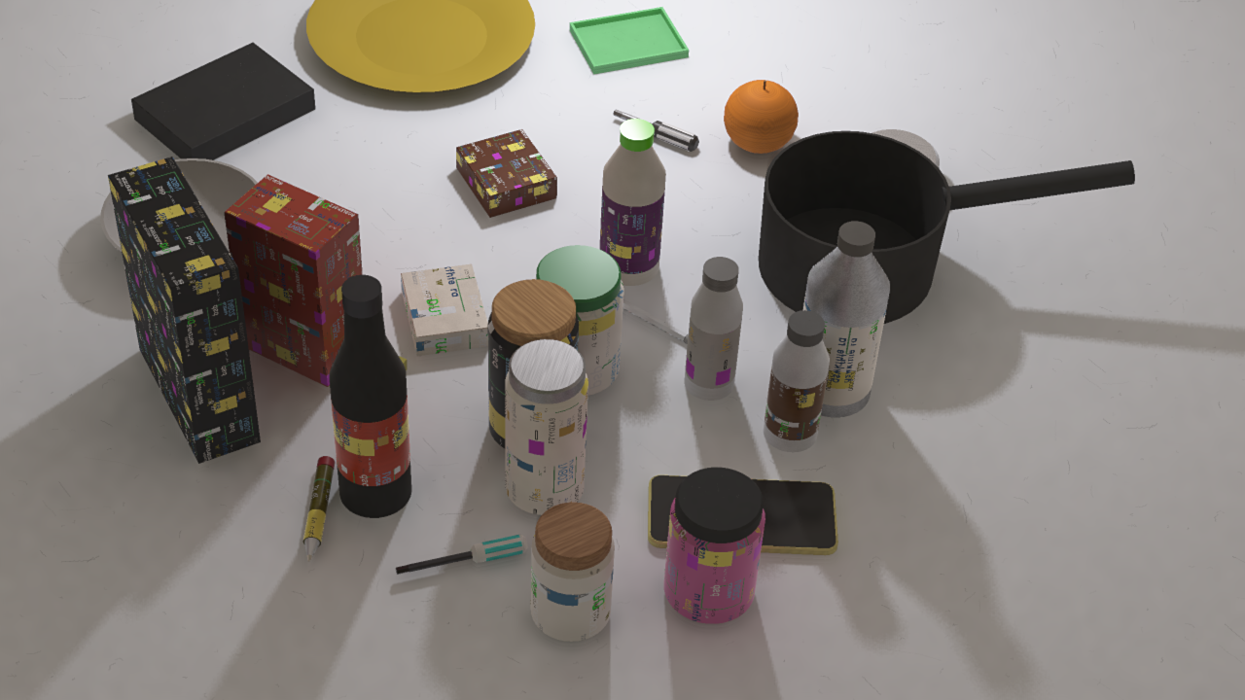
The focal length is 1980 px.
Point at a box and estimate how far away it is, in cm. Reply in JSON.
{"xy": [444, 309], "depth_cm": 177.4}
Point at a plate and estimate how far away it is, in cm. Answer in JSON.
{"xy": [420, 40], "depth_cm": 209.1}
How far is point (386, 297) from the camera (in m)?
1.82
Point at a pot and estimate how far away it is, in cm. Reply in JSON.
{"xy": [885, 200], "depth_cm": 190.6}
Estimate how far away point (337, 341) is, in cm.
171.4
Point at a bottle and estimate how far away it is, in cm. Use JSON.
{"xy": [849, 316], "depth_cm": 164.7}
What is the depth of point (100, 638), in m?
1.53
